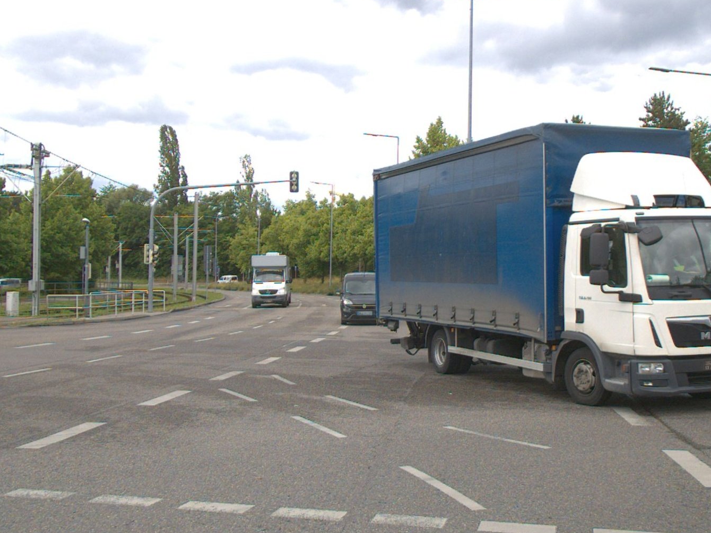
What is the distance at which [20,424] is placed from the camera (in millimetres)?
9788

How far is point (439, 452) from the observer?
26.4 feet

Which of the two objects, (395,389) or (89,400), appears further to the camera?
(395,389)

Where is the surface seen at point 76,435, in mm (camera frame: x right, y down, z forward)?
(-2912, 1681, 8992)

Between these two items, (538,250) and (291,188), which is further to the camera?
(291,188)

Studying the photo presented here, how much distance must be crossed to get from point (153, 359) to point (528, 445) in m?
11.9

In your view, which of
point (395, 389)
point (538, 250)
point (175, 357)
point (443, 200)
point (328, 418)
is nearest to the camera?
point (328, 418)

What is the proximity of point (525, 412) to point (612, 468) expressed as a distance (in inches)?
126

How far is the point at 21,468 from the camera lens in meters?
7.33

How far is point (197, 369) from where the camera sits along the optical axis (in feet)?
53.4

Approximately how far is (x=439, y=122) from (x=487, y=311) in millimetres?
39185

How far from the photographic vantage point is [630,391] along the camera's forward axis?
10489 mm

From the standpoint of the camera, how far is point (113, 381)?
14182 mm

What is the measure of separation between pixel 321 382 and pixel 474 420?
438 cm

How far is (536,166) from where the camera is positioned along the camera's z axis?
39.7ft

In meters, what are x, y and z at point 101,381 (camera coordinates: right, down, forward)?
(-4.21, 1.82, 14.30)

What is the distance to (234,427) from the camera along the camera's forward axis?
947cm

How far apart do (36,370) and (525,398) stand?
30.7ft

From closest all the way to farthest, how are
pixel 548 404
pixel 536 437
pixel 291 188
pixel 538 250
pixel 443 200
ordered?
pixel 536 437 → pixel 548 404 → pixel 538 250 → pixel 443 200 → pixel 291 188

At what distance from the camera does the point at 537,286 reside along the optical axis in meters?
12.1

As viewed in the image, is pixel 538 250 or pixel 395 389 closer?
pixel 538 250

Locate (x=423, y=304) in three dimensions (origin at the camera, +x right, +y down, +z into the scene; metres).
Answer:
(1.23, 0.65, 15.42)

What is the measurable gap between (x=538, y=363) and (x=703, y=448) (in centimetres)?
395
